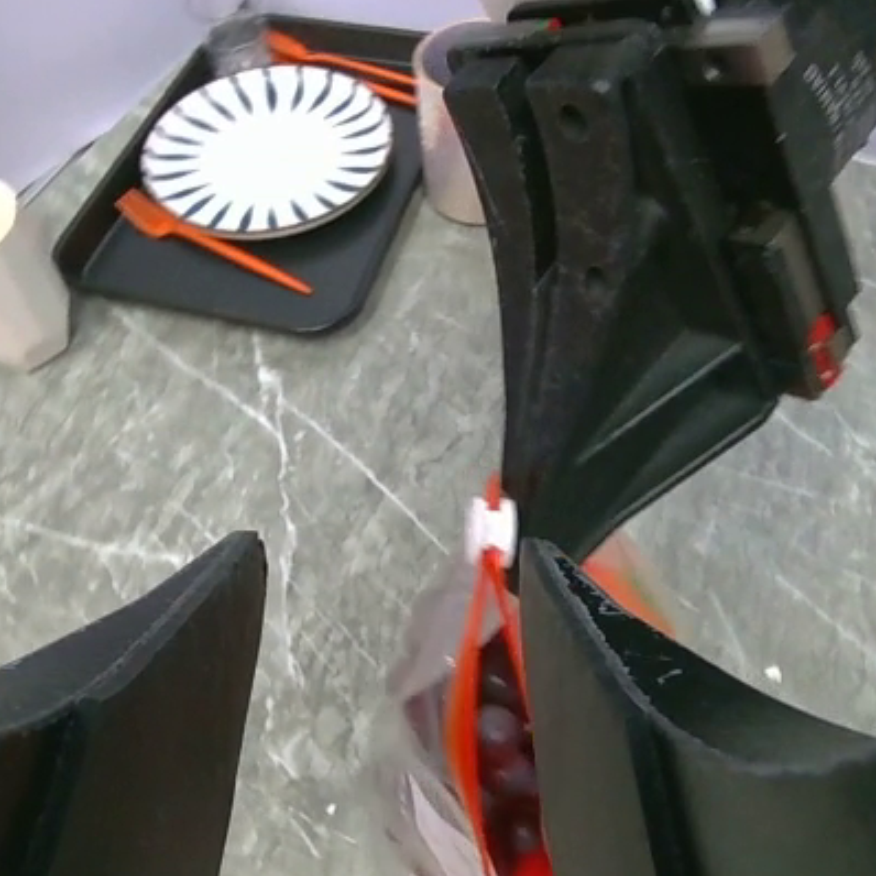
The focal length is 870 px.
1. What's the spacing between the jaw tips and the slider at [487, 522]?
5.2 cm
